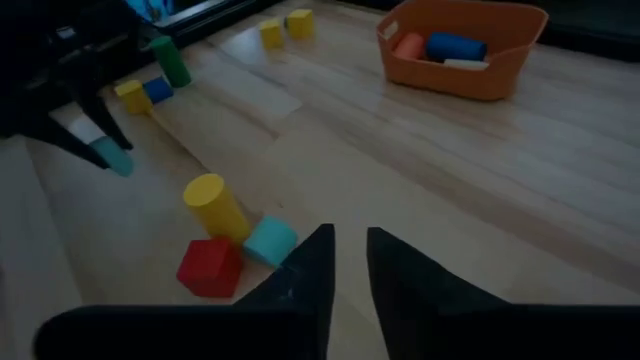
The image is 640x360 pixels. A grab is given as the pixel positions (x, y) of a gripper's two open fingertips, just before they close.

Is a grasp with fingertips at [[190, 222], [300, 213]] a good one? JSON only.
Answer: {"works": true}

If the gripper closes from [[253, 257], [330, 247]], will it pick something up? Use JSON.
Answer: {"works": false, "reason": "finger_hits_object"}

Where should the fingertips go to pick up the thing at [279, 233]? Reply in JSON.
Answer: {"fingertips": [[183, 224], [259, 212]]}

